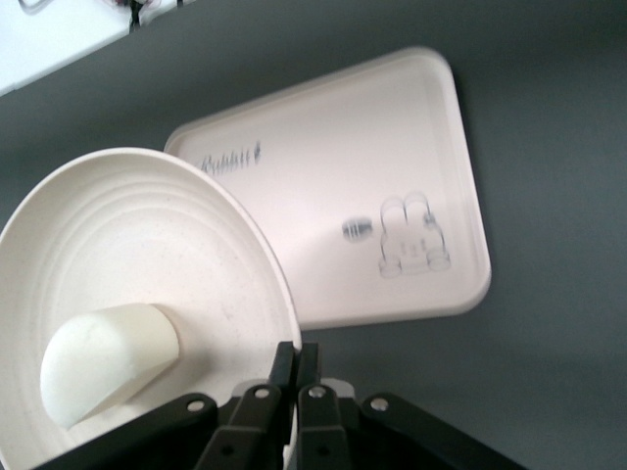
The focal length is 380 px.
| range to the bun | 152 mm |
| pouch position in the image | No pouch visible |
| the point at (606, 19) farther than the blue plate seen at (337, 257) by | Blue plate not visible |
